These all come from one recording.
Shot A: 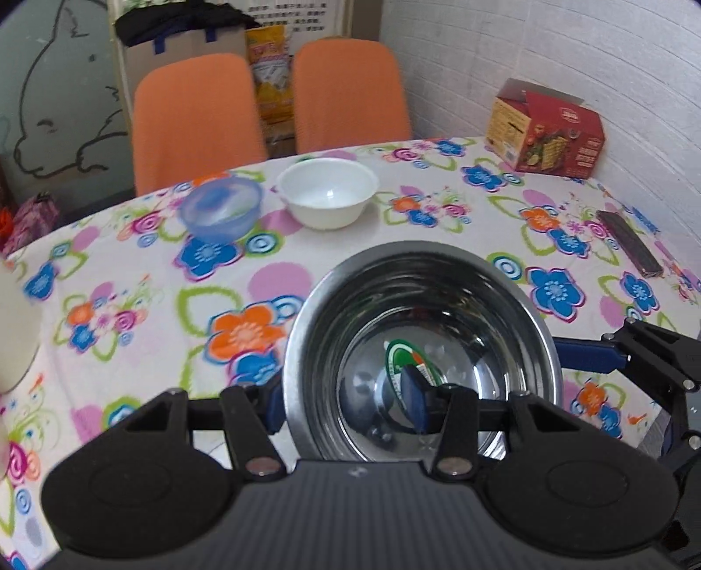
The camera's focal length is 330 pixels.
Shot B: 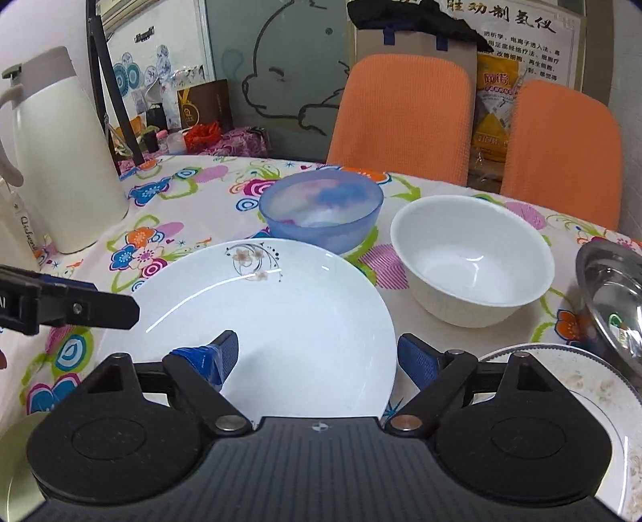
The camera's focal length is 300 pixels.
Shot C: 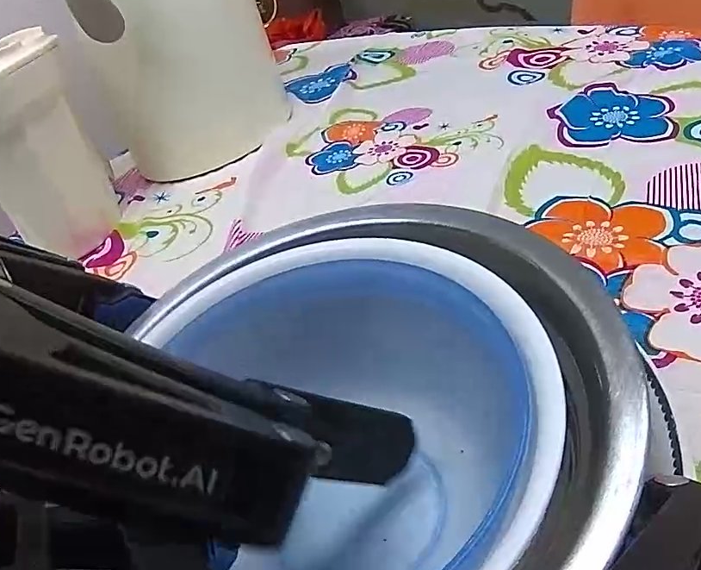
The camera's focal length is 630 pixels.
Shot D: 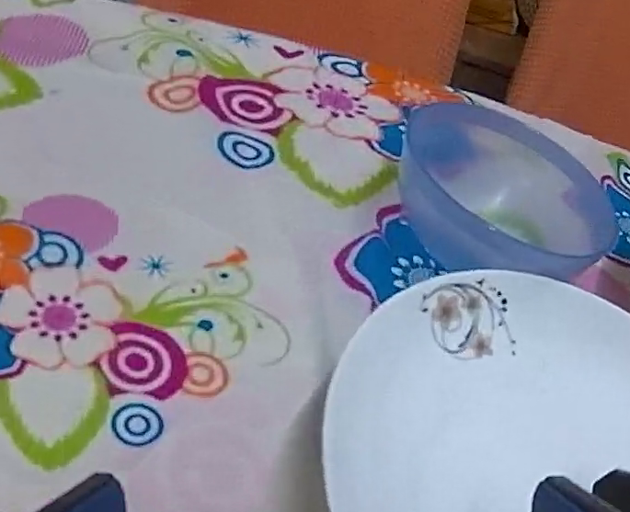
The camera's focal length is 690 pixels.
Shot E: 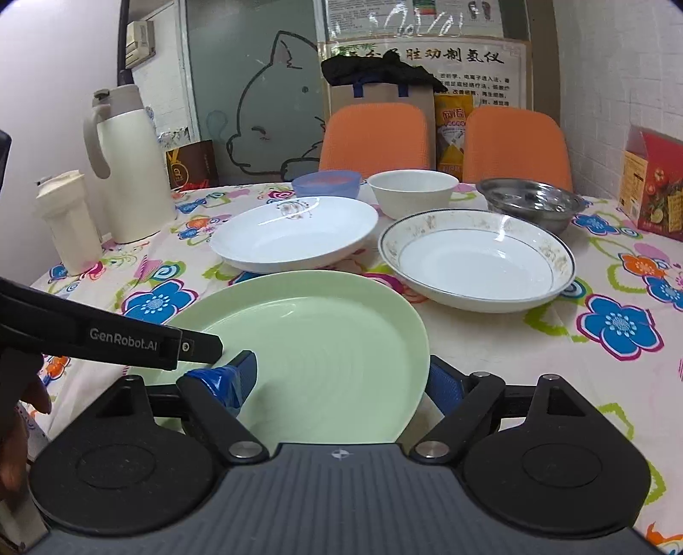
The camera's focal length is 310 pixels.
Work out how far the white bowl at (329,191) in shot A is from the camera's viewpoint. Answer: ~404 millimetres.
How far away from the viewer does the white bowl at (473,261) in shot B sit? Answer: ~221 millimetres.
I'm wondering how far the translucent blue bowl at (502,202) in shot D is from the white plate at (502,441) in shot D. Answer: ~135 millimetres.
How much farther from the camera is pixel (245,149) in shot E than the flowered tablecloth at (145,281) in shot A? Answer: 1316 millimetres.
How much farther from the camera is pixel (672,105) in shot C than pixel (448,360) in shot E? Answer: 155 millimetres.
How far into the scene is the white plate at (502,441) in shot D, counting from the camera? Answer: ~220 millimetres.
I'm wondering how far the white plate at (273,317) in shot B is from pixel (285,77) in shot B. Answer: ~1422 millimetres.
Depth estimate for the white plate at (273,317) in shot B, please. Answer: ~176 millimetres.
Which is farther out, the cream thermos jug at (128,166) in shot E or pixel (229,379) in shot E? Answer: The cream thermos jug at (128,166) in shot E.
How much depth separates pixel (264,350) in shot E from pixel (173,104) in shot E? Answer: ~1391 millimetres.
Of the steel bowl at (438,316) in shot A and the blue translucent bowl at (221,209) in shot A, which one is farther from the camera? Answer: The blue translucent bowl.
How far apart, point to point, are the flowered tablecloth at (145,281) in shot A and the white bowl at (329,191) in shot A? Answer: ~250 millimetres.
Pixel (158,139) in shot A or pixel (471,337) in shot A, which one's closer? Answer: Pixel (471,337) in shot A.
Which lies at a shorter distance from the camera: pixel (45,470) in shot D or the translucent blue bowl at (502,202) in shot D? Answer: Pixel (45,470) in shot D.
